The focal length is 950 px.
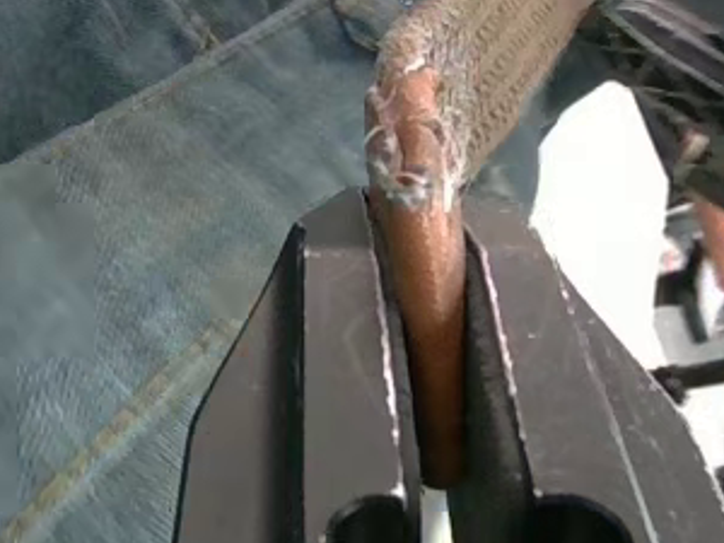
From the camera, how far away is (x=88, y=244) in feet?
0.505

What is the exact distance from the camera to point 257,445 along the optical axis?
67mm

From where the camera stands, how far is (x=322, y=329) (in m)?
0.071

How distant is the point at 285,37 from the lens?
0.218m

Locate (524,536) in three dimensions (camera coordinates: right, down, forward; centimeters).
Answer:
(1.0, 1.7, 6.5)

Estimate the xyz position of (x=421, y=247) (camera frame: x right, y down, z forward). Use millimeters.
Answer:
(5, -2, 76)

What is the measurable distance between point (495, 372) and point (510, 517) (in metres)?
0.010

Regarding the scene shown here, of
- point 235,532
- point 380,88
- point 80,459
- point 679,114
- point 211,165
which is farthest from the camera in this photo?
point 679,114

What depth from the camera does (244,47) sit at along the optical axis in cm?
20.5

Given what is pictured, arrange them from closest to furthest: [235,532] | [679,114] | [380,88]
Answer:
[235,532] < [380,88] < [679,114]

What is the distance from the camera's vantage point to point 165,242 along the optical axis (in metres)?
0.167

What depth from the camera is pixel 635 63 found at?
0.995 ft

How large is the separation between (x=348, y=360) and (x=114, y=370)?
0.290 feet

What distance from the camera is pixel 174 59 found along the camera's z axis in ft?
0.620

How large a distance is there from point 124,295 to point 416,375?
9.0 centimetres

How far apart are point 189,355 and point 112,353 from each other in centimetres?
1.5

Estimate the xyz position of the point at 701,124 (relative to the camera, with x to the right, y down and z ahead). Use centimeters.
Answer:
(10.3, -4.5, 29.2)

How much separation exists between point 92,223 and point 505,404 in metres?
0.104

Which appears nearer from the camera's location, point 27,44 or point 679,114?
point 27,44

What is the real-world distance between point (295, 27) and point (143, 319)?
0.095m

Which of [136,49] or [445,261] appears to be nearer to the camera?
[445,261]

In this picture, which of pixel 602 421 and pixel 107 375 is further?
pixel 107 375

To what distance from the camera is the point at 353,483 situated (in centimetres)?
6.3
